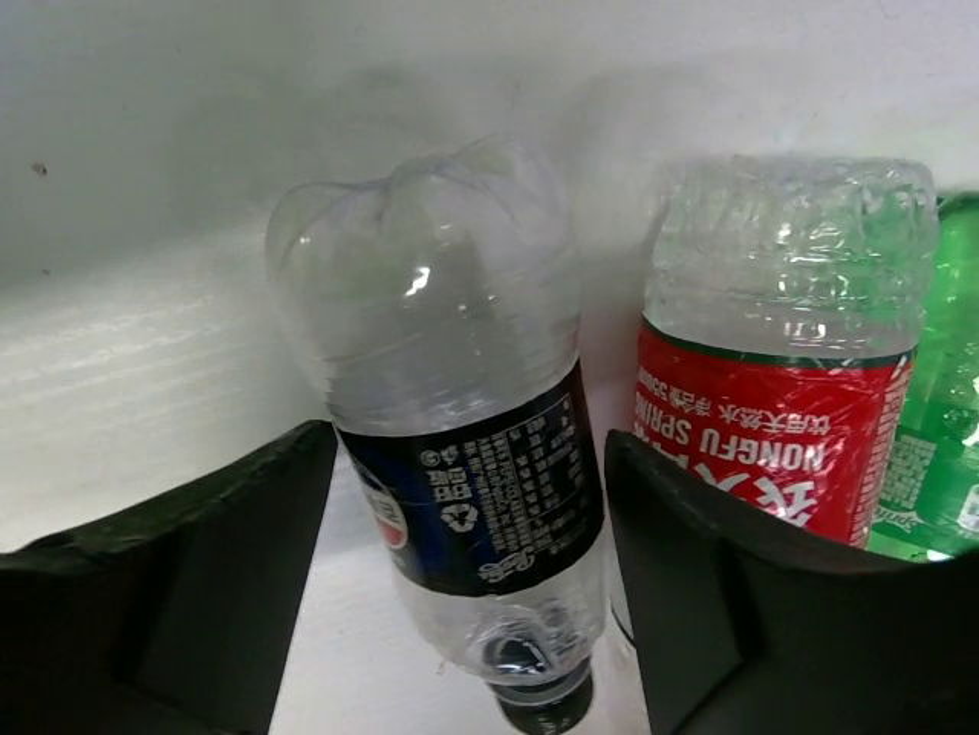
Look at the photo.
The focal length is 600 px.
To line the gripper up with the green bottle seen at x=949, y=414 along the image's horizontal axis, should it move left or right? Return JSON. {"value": "right"}
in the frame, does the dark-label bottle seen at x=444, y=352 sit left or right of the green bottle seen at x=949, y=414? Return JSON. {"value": "left"}
